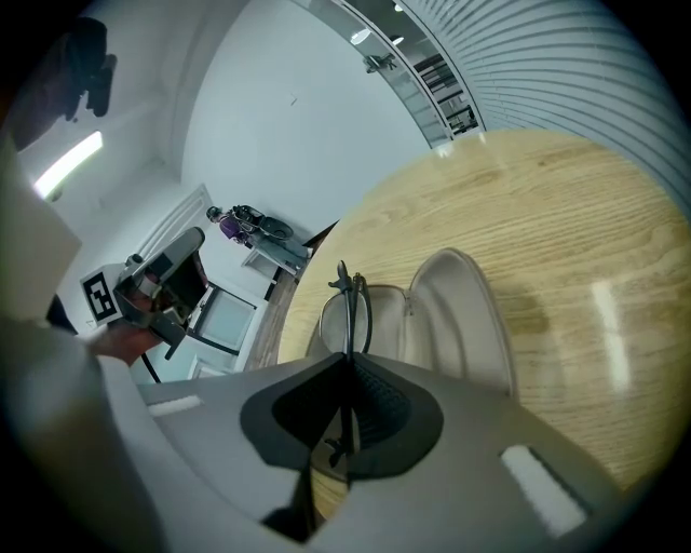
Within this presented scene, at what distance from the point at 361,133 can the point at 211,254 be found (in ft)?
9.637

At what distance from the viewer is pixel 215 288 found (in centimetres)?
238.8

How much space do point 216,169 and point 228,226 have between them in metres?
0.963

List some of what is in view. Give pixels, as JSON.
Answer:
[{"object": "open case", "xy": [461, 314]}, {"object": "glasses", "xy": [349, 302]}]

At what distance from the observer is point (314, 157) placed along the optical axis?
5.010ft

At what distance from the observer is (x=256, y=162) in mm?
1635

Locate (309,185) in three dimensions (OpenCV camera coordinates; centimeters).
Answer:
(-47.2, -108.9, 182.8)

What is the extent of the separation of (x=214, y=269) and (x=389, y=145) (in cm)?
315.0

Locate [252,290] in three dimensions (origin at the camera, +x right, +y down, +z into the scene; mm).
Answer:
(-1815, 306, 2825)

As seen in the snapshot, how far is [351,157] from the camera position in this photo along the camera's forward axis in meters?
1.472

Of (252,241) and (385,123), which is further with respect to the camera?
(252,241)

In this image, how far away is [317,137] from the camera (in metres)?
1.347

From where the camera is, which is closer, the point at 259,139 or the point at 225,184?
the point at 259,139

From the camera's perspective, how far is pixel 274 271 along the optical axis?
3129 millimetres

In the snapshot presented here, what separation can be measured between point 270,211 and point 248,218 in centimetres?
57.1

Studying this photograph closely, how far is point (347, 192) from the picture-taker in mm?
1827

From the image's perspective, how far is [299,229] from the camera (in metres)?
2.492

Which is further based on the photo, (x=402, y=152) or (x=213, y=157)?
(x=213, y=157)
